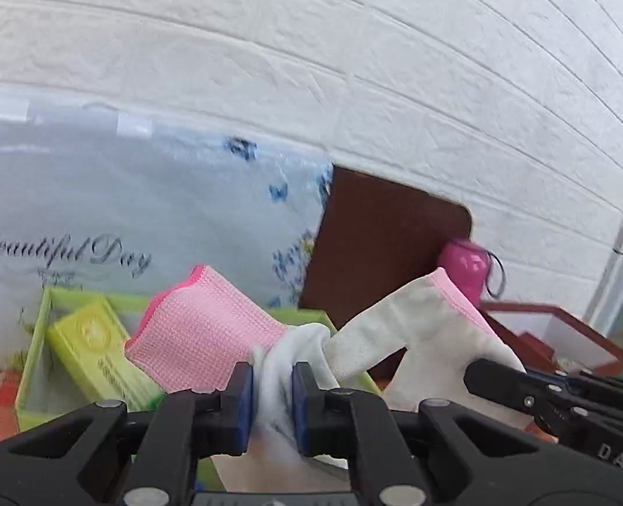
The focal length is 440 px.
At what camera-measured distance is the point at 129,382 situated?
32.8 cm

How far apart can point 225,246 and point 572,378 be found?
305mm

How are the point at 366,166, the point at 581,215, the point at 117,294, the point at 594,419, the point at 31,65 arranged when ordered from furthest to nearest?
1. the point at 581,215
2. the point at 366,166
3. the point at 117,294
4. the point at 31,65
5. the point at 594,419

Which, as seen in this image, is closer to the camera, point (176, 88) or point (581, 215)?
point (176, 88)

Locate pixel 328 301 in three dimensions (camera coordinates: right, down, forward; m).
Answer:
(0.018, 0.052, 0.467)

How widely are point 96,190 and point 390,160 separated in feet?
0.983

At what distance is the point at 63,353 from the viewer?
0.959ft

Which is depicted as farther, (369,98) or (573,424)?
(369,98)

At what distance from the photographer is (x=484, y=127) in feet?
1.628

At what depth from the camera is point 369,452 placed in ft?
0.243

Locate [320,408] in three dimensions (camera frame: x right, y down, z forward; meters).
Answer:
(0.003, 0.039, 0.104)

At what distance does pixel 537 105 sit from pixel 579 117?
0.387 ft

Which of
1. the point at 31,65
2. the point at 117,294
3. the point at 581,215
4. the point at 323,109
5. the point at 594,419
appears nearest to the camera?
the point at 594,419

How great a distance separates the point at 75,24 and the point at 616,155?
33.19 inches

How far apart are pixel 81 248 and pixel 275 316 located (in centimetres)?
19.9

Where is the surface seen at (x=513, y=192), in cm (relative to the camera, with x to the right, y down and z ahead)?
(28.3, -8.5, 55.9)

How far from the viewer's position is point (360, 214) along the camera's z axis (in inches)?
17.46

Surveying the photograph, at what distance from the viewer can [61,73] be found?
0.300 m

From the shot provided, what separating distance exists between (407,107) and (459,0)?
0.150m

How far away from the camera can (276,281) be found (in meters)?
0.431

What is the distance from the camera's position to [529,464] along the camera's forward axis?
0.064m

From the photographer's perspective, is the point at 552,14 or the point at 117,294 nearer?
the point at 117,294

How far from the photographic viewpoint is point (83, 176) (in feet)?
1.047
